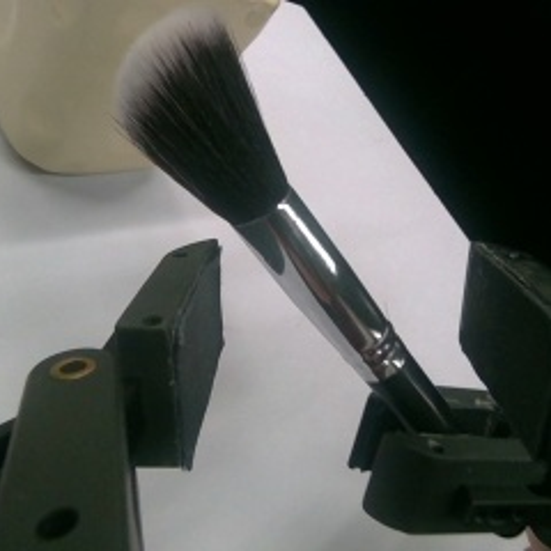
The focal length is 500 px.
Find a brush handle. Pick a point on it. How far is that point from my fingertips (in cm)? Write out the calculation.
Where the fingertips would meet: at (338, 284), depth: about 11.2 cm
Brush handle: at (285, 235), depth: about 9.4 cm
Forward = object depth - fingertip depth = 9.4 - 11.2 = -1.8 cm
Right of the fingertips: about -1.1 cm
Down from the fingertips: about -1.0 cm
Distance = sqrt(forward^2 + right^2 + down^2) = sqrt((-1.8)^2 + (-1.1)^2 + (-1.0)^2) = 2.3 cm
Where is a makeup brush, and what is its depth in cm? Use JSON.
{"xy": [191, 120], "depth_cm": 8.1}
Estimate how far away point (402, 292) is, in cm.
35.0
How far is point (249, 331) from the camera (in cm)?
24.5
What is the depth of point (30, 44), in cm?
17.8
